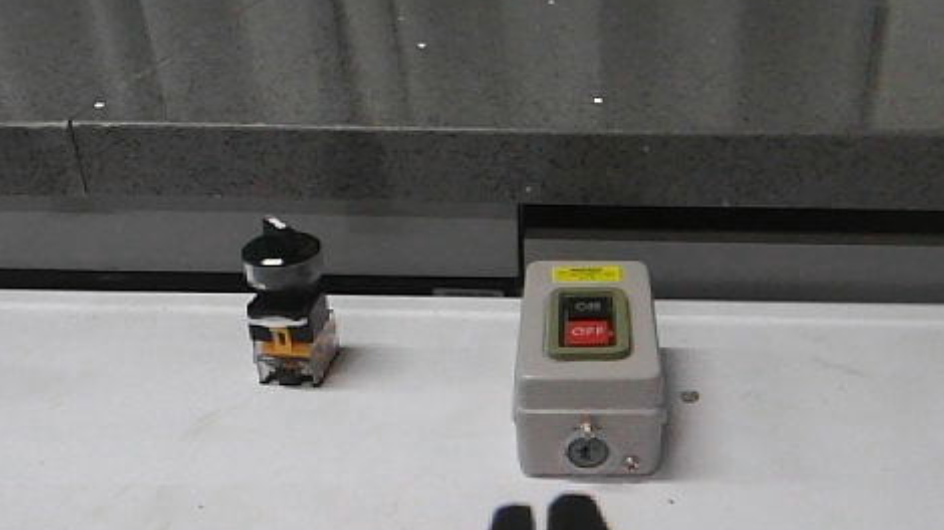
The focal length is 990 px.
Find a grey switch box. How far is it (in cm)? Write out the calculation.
Position in the image: (589, 370)
Edge pixels: (515, 369), (663, 369)
Apparent span = 663 - 515 = 148 px
Actual span ≈ 5.7 cm
Depth = focal length * actual span / apparent span = 990 * 5.7 / 148 = 38.1 cm
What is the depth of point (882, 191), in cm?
47.9
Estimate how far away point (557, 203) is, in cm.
49.5
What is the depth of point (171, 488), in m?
0.393
